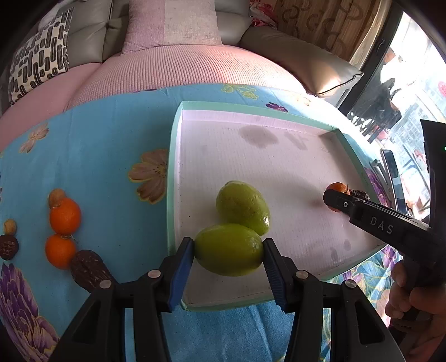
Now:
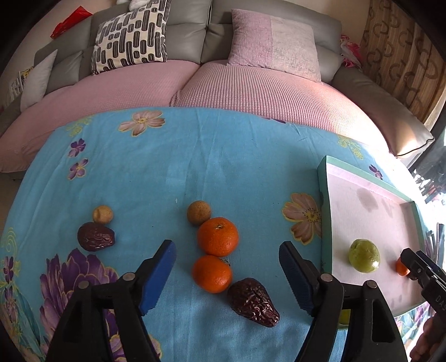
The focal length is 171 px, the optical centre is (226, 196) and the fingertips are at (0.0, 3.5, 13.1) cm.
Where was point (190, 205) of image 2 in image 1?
[49, 195]
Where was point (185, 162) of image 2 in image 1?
[55, 160]
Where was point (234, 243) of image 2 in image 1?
[71, 218]
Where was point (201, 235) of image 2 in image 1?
[50, 219]
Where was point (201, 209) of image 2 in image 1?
[53, 195]
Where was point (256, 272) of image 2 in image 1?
[102, 244]
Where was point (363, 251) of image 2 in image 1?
[226, 196]
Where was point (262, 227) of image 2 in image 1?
[106, 197]
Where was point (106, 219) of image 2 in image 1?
[10, 229]
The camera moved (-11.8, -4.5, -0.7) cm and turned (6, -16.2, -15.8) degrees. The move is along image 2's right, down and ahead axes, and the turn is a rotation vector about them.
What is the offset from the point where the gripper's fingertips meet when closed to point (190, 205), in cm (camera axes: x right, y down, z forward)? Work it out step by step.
Same point in image 1: (49, 195)
Lens distortion: too large to triangulate
Estimated depth: about 17.6 cm
Right of the camera = (x - centre x) * depth / focal length = (190 - 226) * 17.6 / 171 = -3.7 cm
Down from the camera = (y - centre y) * depth / focal length = (205 - 196) * 17.6 / 171 = 0.9 cm
From the fingertips = (right, down, depth) - fingertips = (-3.7, 0.9, 17.6) - (0.0, 3.5, 13.1) = (-3.7, -2.6, 4.5) cm
If I closed now, would that point be between the fingertips? no
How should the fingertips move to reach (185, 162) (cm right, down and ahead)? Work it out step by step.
Same point in image 1: (55, 160)
Lens distortion: too large to triangulate
Estimated depth: about 22.2 cm
Right of the camera = (x - centre x) * depth / focal length = (185 - 226) * 22.2 / 171 = -5.3 cm
Down from the camera = (y - centre y) * depth / focal length = (162 - 196) * 22.2 / 171 = -4.4 cm
From the fingertips = (right, down, depth) - fingertips = (-5.3, -4.4, 22.2) - (0.0, 3.5, 13.1) = (-5.3, -7.9, 9.1) cm
If I closed now, would that point be between the fingertips? no
